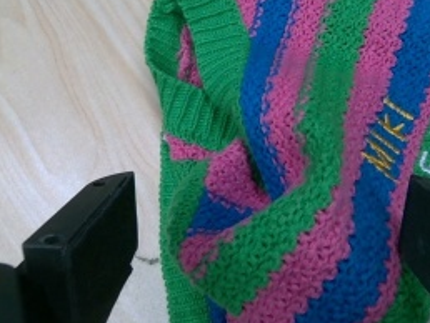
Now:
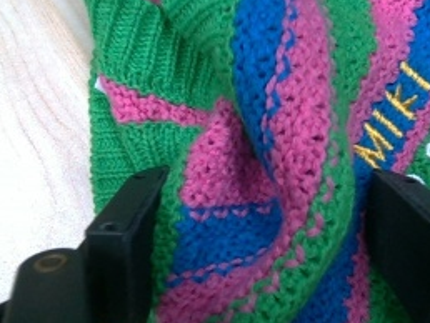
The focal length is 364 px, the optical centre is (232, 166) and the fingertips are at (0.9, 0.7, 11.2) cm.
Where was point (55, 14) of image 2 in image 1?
[142, 92]
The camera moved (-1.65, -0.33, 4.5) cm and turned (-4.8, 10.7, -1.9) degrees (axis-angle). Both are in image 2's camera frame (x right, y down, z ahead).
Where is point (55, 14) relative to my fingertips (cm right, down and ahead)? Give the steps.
Match in image 1: (142, 92)
Lens distortion: small
With the camera's turn undone = (142, 92) rotated by (4.8, -10.7, 1.9) degrees = (66, 49)
Disparity in y = 49 − 14 = 35 px
Pixels from centre = 49 − 166 = -117 px
Depth = (focal length × move down − pixels from centre × move ahead) / disparity = (364 × (-0.33) − (-117) × 4.5) / 35 = (-120.12 − (-526.5)) / 35 = 406.38 / 35 = 11.6 cm
Right of the camera = (x − centre x) × depth / focal length = (55 − 232) × 11.6 / 364 = -5.6 cm
Down from the camera = (y − centre y) × depth / focal length = (14 − 166) × 11.6 / 364 = -4.8 cm
From the fingertips = (right, down, depth) − fingertips = (-5.6, -4.8, 11.6) − (0.9, 0.7, 11.2) = (-6.5, -5.5, 0.4) cm
Between the fingers? no
